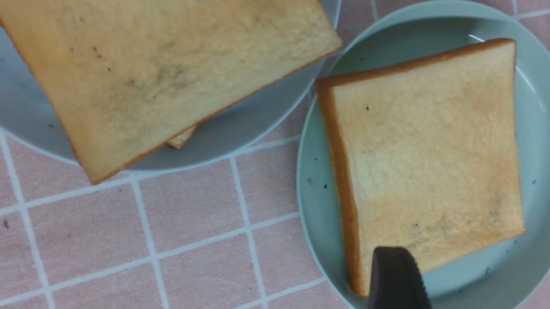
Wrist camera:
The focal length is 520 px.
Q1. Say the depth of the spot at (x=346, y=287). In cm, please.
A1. Approx. 28 cm.

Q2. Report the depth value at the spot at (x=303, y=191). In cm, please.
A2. Approx. 27 cm.

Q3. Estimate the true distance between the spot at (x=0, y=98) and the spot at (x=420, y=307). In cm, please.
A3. Approx. 20 cm.

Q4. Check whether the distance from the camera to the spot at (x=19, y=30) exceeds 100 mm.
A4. Yes.

